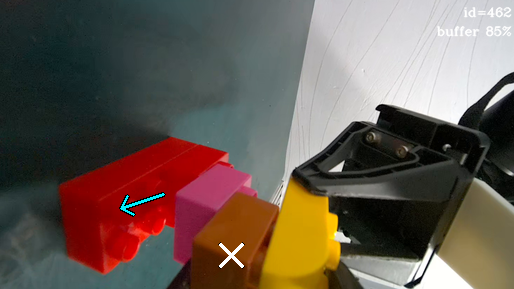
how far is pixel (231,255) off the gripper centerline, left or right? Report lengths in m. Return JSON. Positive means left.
{"left_m": 0.010}
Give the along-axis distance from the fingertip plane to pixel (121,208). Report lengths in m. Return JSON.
{"result_m": 0.008}
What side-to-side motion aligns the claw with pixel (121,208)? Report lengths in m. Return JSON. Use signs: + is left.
{"left_m": 0.056}
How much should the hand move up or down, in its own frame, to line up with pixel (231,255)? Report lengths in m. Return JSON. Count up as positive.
{"up_m": 0.027}
